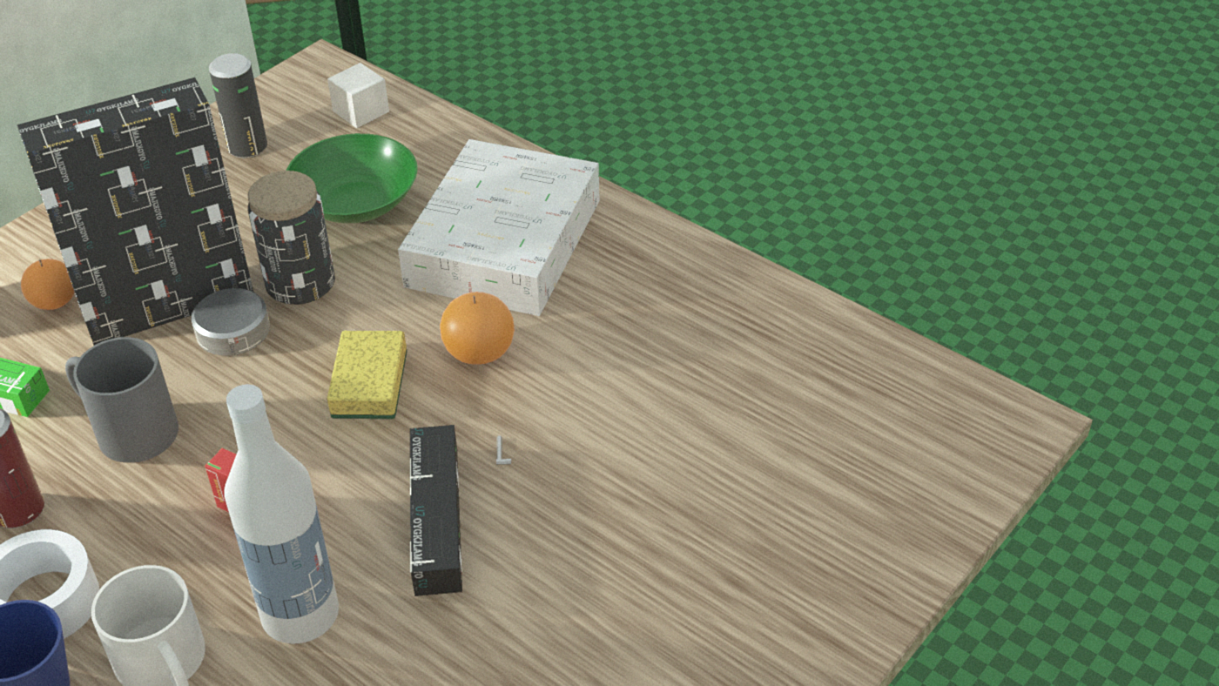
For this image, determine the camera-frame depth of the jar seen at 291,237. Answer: 1.74m
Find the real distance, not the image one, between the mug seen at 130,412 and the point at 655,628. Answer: 0.59m
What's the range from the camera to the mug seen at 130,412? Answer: 1.59m
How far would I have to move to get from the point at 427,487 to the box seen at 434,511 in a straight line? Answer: 0.03m
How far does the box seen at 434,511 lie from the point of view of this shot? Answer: 1.53m
